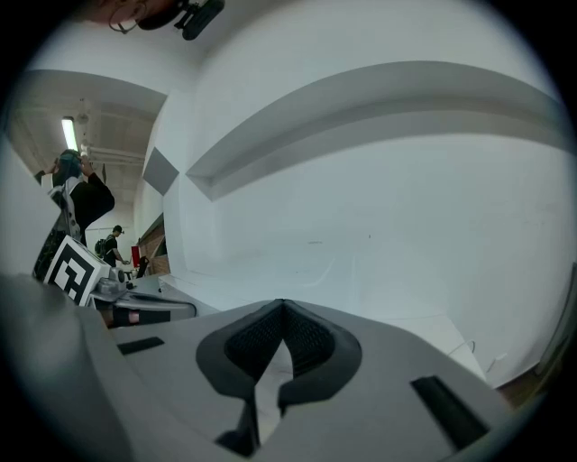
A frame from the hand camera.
- How far into the scene is point (227, 216), counting from the camera?
A. 66.5 cm B. 21.2 cm C. 37.5 cm
- A
- Is point (359, 134) at less than 70 cm from the camera?
A. No B. Yes
- B
- Give me the depth of point (368, 162).
A. 34.9 cm B. 8.3 cm C. 71.7 cm D. 17.0 cm
- A
- Depth check: is point (334, 233) in front of point (197, 127) from the camera's point of view?
A. Yes B. No
- A
- Is the separation between point (343, 184) and the camera under 97 cm?
A. Yes B. No
- A
- Can you tell how far point (400, 140) is from the camera?
A. 18.5 cm B. 11.8 cm C. 29.0 cm
- C
